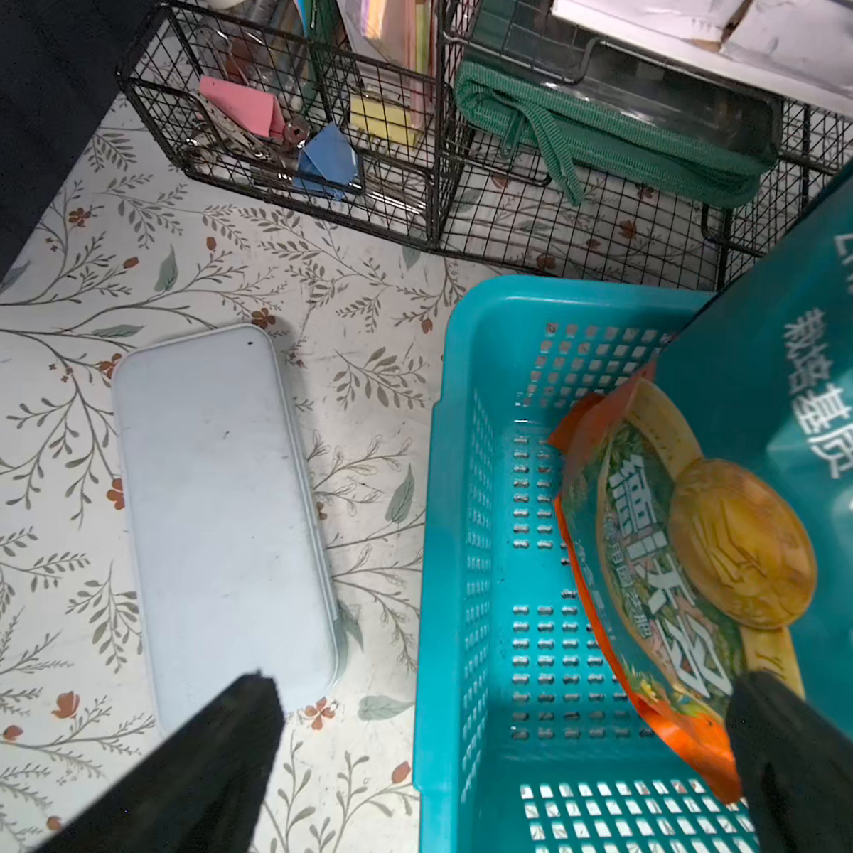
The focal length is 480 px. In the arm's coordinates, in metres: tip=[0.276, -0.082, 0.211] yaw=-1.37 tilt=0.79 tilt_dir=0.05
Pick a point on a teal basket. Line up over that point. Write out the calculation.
Teal basket: pixel (543, 771)
Where the gripper would land: (461, 640)
Gap right in the image ≈ 0.053 m
Gap up in the image ≈ -0.073 m
Image right, in the arm's axes = (cos(yaw), sin(yaw)) = (cos(-1.37), sin(-1.37)) = (0.199, -0.980)
Image up, in the arm's axes = (-sin(yaw), cos(yaw)) = (0.980, 0.199)
Move = gap right × image right + gap up × image up = 0.053 × (0.199, -0.980) + (-0.073) × (0.980, 0.199) = (-0.061, -0.066) m
Goal = tip + move = (0.276, -0.082) + (-0.061, -0.066) = (0.215, -0.148) m
Length of the move = √((-0.061)² + (-0.066)²) = 0.090 m
Lined up to begin with (within 0.02 m)? 0.090 ≥ 0.02, so no
